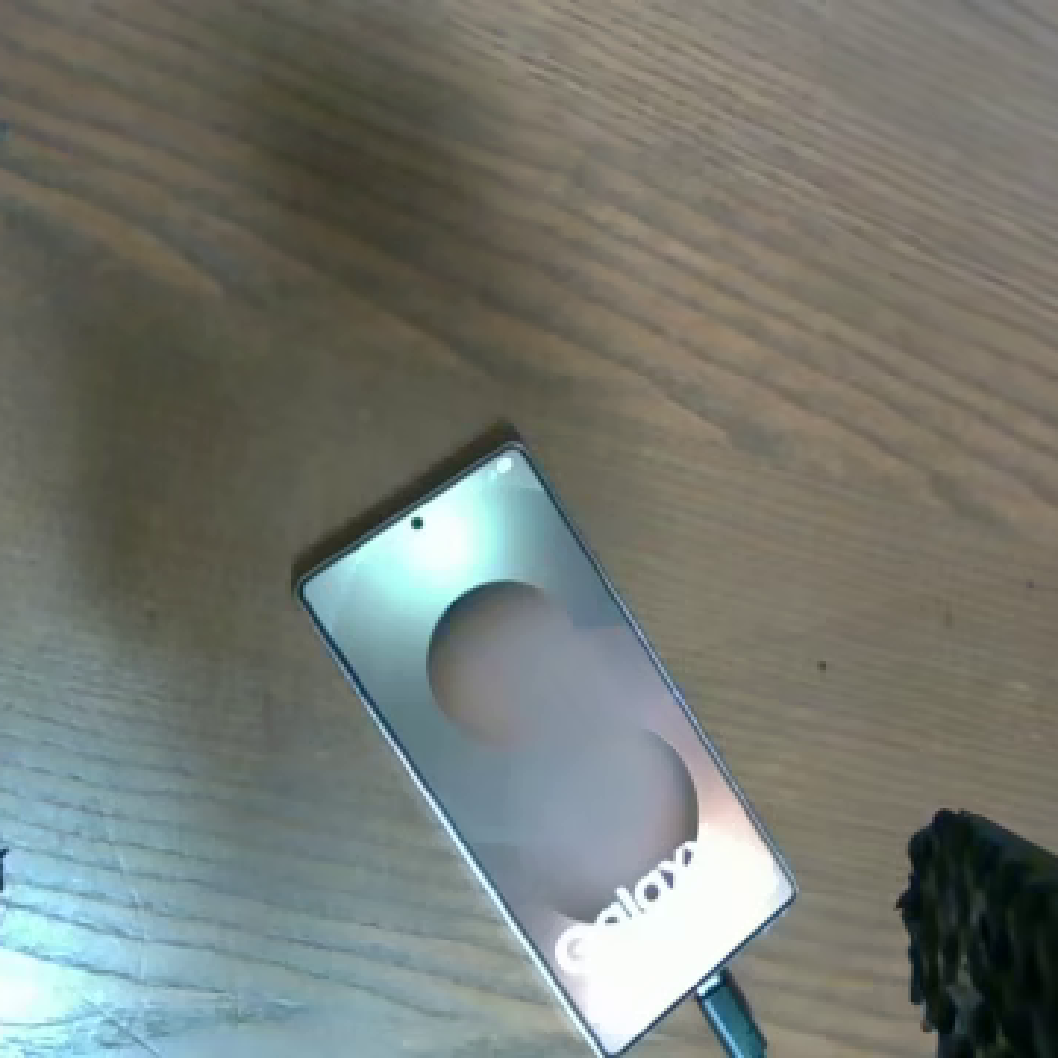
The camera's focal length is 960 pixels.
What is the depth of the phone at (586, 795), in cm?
27.4
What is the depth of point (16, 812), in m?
0.23
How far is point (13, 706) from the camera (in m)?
0.24
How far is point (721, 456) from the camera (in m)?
0.30
